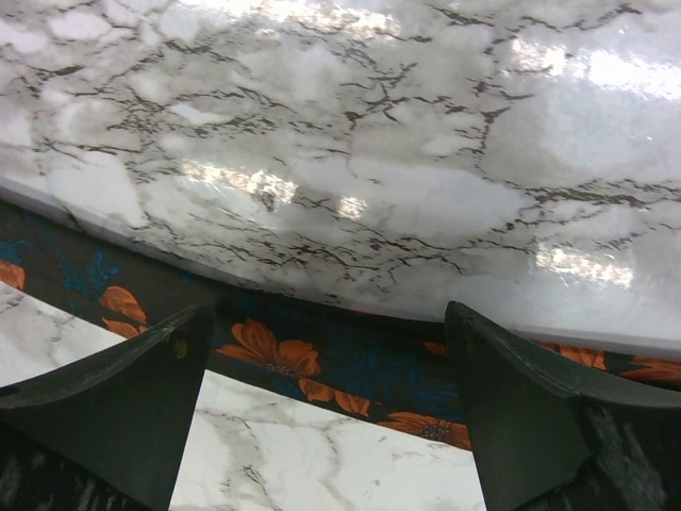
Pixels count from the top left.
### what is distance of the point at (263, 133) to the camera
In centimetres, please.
14.1 centimetres

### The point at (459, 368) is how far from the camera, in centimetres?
13.5 centimetres

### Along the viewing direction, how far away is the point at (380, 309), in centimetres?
15.9 centimetres

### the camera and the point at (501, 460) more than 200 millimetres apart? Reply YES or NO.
NO

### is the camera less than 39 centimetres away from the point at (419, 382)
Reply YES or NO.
YES

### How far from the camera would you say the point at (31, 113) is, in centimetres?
16.0 centimetres

